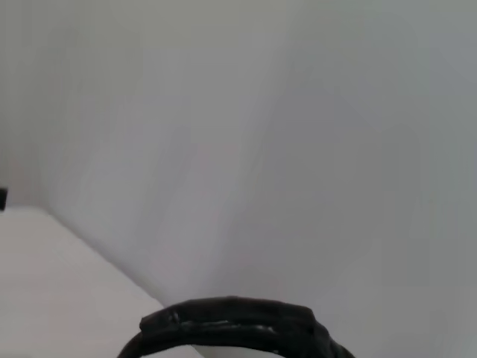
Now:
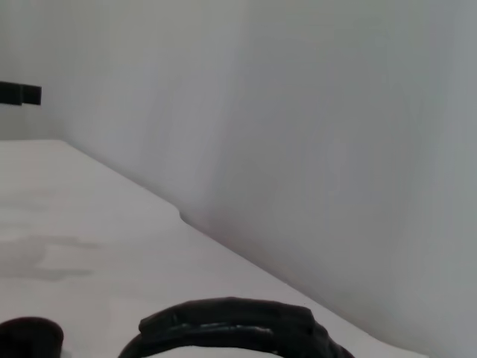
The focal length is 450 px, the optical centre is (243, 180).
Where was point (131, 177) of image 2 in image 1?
[115, 261]
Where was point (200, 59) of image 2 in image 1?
[205, 146]
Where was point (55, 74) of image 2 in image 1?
[42, 136]
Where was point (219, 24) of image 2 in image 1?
[229, 114]
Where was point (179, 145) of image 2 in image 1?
[174, 235]
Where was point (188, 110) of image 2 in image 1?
[187, 199]
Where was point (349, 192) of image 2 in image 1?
[374, 327]
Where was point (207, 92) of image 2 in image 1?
[210, 183]
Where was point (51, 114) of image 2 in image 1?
[34, 177]
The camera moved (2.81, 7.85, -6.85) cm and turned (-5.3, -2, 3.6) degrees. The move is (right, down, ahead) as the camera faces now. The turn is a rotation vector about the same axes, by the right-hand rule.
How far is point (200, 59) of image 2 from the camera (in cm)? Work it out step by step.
In image 1: (205, 146)
Lens distortion: small
Without the rotation = (205, 146) rotated by (5.3, 2, -3.6) degrees = (217, 106)
Shift in y = 106 - 59 = 47 px
Pixels from centre = 106 - 180 = -74 px
Depth = (focal length · move down - pixels from centre · move ahead) / shift = (450 · 7.85 - (-74) · (-6.85)) / 47 = (3532.5 - 506.9) / 47 = 3025.6 / 47 = 64.4 cm
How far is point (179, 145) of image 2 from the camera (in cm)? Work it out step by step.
In image 1: (174, 235)
Lens distortion: small
Without the rotation = (174, 235) rotated by (5.3, 2, -3.6) degrees = (193, 197)
Shift in y = 197 - 145 = 52 px
Pixels from centre = 197 - 180 = 17 px
Depth = (focal length · move down - pixels from centre · move ahead) / shift = (450 · 7.85 - 17 · (-6.85)) / 52 = (3532.5 - (-116.45)) / 52 = 3648.95 / 52 = 70.2 cm
